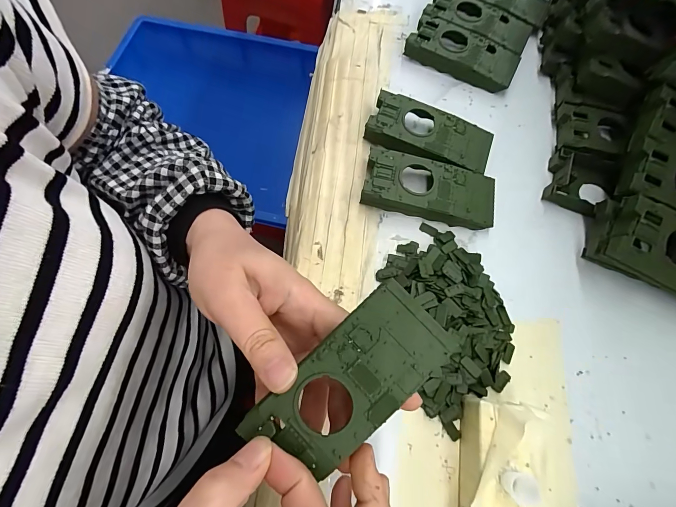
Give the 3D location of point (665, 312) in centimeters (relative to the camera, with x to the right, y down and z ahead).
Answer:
(23.4, 4.2, 25.1)

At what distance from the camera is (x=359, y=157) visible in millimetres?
290

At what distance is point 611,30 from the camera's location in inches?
10.84

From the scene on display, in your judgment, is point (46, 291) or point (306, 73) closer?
point (46, 291)

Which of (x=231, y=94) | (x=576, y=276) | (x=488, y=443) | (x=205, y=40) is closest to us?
(x=488, y=443)

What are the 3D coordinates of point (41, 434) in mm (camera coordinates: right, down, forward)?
(-145, 88, 164)

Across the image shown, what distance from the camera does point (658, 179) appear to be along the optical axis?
0.813ft

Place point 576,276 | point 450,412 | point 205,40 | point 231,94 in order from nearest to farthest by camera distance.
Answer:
point 450,412, point 576,276, point 205,40, point 231,94

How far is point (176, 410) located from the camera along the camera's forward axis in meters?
0.291

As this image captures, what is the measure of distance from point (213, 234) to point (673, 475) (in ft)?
1.056

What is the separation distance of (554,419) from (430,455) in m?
0.087

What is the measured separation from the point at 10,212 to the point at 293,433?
0.163m

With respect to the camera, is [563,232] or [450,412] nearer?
[450,412]

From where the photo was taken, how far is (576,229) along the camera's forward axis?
11.00 inches

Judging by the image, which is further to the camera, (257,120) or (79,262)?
(257,120)

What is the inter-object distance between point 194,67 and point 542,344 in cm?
79.2

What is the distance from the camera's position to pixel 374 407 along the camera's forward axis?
0.524ft

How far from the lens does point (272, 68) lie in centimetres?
68.1

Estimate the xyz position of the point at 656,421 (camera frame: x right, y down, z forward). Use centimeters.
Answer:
(21.0, 11.0, 23.1)

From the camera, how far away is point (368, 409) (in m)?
0.160

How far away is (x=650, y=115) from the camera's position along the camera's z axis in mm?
260

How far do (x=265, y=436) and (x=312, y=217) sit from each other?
161mm

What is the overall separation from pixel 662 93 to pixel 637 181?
76mm
